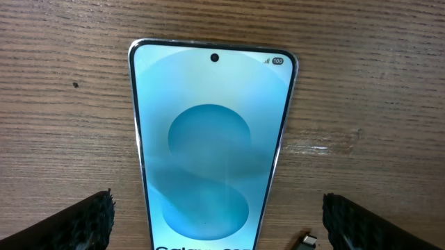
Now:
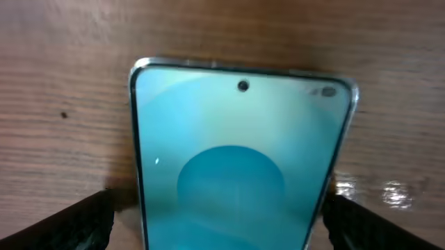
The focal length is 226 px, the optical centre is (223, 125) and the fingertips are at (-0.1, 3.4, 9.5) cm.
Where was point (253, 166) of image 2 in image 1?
[225, 120]
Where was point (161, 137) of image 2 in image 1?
[155, 100]
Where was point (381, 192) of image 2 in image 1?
[327, 142]
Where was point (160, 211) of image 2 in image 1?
[156, 161]
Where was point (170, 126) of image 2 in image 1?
[161, 91]
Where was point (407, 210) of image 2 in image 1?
[347, 156]
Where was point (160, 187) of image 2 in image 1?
[156, 140]
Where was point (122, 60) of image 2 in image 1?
[122, 39]
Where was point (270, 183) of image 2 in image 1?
[239, 134]
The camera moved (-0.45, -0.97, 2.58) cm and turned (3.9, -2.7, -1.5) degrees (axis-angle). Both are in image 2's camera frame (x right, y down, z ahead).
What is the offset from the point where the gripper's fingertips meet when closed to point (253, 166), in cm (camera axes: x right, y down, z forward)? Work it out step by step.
In image 1: (225, 120)
Lens distortion: small
With the camera's turn undone = (225, 120) rotated by (-3.9, 2.7, 1.5) degrees = (236, 136)
Disparity in y = 136 - 166 = -30 px
Pixels from centre = 136 - 125 = 11 px
Depth = (focal length * move down - pixels from centre * move ahead) / disparity = (226 * (-0.97) - 11 * 2.58) / (-30) = (-219.22 - 28.38) / (-30) = -247.6 / (-30) = 8.3 cm
Right of the camera = (x - centre x) * depth / focal length = (253 - 223) * 8.3 / 226 = 1.1 cm
Down from the camera = (y - centre y) * depth / focal length = (166 - 125) * 8.3 / 226 = 1.5 cm
From the fingertips = (right, down, depth) - fingertips = (1.1, 1.5, 8.3) - (-0.1, 3.4, 9.5) = (1.2, -1.9, -1.2) cm
Between the fingers? no
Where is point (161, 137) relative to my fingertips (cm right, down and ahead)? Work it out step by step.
In image 1: (155, 100)
Lens distortion: small
With the camera's turn undone = (155, 100) rotated by (-3.9, 2.7, 1.5) degrees = (167, 114)
Disparity in y = 114 - 137 = -23 px
Pixels from centre = 114 - 125 = -11 px
Depth = (focal length * move down - pixels from centre * move ahead) / disparity = (226 * (-0.97) - (-11) * 2.58) / (-23) = (-219.22 - (-28.38)) / (-23) = -190.84 / (-23) = 8.3 cm
Right of the camera = (x - centre x) * depth / focal length = (161 - 223) * 8.3 / 226 = -2.3 cm
Down from the camera = (y - centre y) * depth / focal length = (137 - 125) * 8.3 / 226 = 0.4 cm
From the fingertips = (right, down, depth) - fingertips = (-2.3, 0.4, 8.3) - (-0.1, 3.4, 9.5) = (-2.2, -3.0, -1.2) cm
Between the fingers? no
